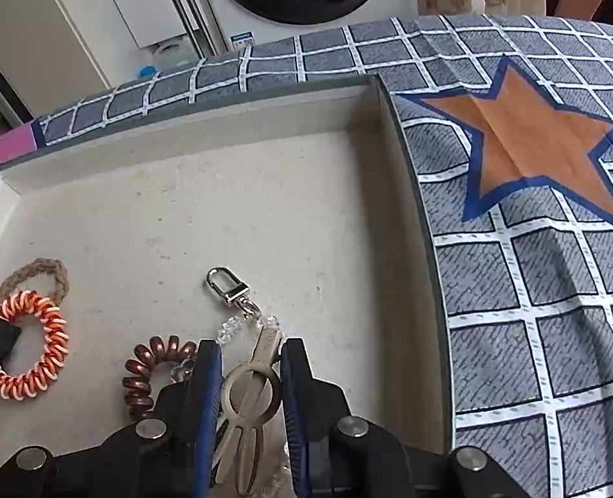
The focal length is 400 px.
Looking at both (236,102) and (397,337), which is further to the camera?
(236,102)

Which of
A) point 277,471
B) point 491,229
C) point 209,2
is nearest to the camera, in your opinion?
point 277,471

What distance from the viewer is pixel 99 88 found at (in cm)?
83.4

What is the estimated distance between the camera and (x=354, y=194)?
0.631 feet

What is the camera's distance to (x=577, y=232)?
0.512ft

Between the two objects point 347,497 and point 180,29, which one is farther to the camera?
point 180,29

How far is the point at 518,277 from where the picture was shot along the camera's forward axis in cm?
15.3

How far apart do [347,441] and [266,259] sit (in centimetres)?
11.3

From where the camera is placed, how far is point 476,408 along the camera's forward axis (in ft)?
0.417

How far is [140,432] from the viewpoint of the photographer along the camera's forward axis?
0.234 ft

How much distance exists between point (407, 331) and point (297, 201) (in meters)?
0.086

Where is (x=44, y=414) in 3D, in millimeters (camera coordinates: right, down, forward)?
(-123, 81, 147)

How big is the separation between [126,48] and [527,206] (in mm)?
1162

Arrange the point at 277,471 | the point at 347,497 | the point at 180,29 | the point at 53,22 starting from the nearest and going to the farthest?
the point at 347,497 < the point at 277,471 < the point at 53,22 < the point at 180,29

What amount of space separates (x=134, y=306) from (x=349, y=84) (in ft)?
0.518

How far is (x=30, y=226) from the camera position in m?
0.231

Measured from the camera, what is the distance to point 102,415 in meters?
0.144

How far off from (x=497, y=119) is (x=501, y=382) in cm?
15.2

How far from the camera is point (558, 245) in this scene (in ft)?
0.494

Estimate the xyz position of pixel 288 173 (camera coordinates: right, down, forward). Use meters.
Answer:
(-0.009, -0.040, 0.208)

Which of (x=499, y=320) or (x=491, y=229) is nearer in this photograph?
(x=499, y=320)

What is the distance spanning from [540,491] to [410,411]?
2.42 inches

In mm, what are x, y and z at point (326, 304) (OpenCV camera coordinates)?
(8, 23, 161)
